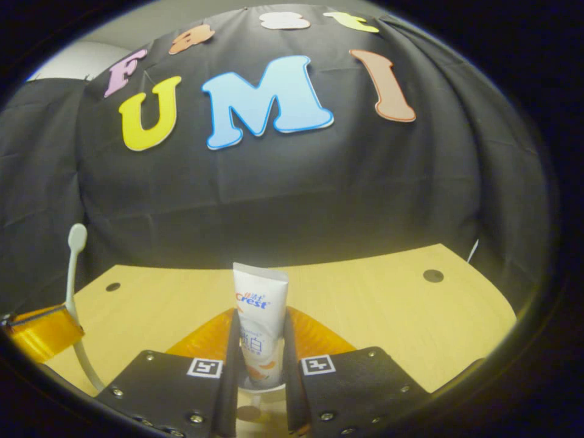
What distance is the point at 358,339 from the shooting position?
0.219m

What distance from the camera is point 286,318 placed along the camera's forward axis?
12.1cm

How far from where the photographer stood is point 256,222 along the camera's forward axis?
0.512 meters

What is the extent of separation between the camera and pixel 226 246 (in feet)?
1.766

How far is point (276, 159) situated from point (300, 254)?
11.36 inches

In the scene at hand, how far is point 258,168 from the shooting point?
478 millimetres

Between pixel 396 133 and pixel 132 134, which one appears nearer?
pixel 396 133

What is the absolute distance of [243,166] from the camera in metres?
0.482

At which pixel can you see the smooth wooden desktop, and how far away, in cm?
(385, 310), 26.5 cm

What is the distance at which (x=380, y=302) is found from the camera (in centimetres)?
28.9

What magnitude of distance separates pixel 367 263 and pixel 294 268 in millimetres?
173

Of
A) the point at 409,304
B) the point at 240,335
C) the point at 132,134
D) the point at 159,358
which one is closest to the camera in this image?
the point at 159,358

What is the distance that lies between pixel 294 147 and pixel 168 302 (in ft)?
1.664

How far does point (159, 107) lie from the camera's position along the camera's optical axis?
45.9cm

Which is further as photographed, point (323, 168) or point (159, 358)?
point (323, 168)

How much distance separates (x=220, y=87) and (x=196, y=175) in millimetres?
330

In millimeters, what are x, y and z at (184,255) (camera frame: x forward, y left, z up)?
(560, 351, -138)

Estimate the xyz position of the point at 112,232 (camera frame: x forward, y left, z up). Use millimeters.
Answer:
(557, 739, -59)
